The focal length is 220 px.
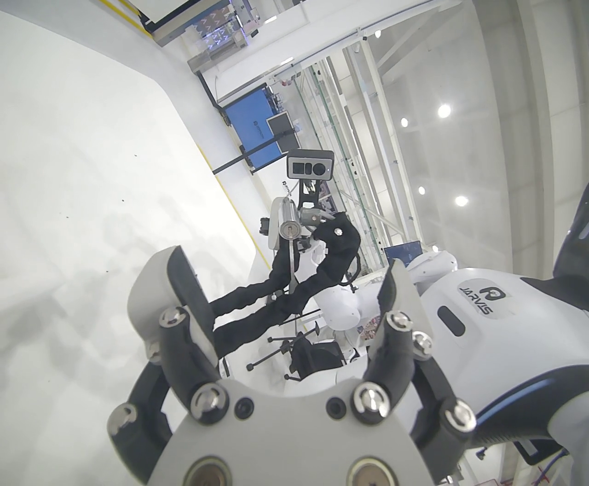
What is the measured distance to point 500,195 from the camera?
3781mm

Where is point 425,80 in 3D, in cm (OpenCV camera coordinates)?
(246.1, -308.8, 375.1)

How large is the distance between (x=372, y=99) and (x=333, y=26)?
168.3 centimetres

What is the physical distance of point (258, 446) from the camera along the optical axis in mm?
49

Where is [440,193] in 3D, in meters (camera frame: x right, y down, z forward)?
(3.279, -1.263, 4.664)

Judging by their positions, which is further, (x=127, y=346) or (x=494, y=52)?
(x=494, y=52)

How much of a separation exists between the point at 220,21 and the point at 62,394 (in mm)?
4562

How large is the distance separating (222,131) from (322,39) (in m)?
2.118

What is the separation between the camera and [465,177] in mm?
4098

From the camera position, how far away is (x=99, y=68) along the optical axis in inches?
14.80

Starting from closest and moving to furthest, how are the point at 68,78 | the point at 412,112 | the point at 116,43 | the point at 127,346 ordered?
the point at 127,346 → the point at 68,78 → the point at 116,43 → the point at 412,112

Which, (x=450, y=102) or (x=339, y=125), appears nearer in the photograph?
(x=450, y=102)

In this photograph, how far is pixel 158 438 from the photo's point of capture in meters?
0.063

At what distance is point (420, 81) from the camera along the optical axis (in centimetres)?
383.0

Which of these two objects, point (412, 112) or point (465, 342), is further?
point (412, 112)

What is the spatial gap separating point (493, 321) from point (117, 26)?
133.37 inches

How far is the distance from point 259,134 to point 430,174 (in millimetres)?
3672

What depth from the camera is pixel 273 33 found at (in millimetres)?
3249

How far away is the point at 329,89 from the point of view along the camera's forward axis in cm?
467.7

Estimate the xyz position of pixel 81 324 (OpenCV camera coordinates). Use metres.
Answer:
(-0.204, 0.071, 0.203)

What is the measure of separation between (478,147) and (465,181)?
2.198 feet

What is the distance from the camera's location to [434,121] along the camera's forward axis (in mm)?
3998

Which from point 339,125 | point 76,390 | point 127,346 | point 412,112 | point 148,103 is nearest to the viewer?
point 76,390
